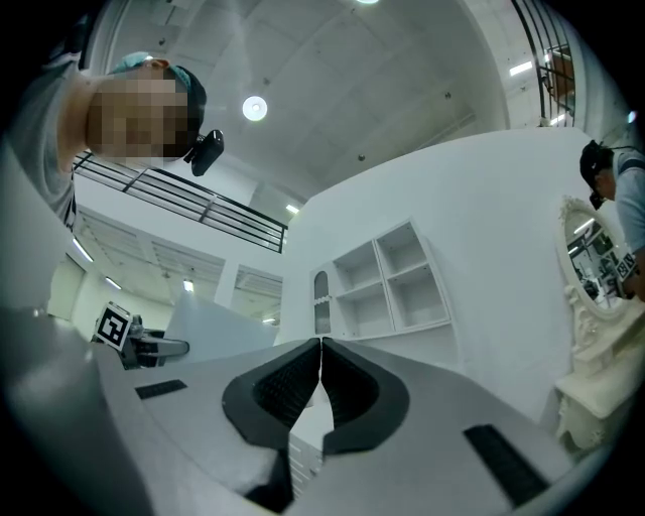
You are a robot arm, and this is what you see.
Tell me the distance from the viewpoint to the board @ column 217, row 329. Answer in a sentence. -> The z-distance from the camera to the board @ column 217, row 329 is 0.9 ft.
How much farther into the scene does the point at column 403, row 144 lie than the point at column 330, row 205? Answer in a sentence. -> From the viewpoint, the point at column 403, row 144 is farther than the point at column 330, row 205 by approximately 4.0 ft.
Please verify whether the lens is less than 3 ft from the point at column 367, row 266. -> No.
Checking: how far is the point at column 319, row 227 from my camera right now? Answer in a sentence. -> From the lens, the point at column 319, row 227 is about 7.2 ft away.
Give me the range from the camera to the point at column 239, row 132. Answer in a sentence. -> Along the camera's viewing axis, the point at column 239, row 132 is 8.9 ft out.
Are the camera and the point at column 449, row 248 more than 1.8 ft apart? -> Yes.
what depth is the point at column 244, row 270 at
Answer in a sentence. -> The range from the camera to the point at column 244, row 270 is 7.4 ft.
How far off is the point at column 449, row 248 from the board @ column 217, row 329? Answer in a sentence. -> The distance separating the board @ column 217, row 329 and the point at column 449, row 248 is roughly 4.2 ft.
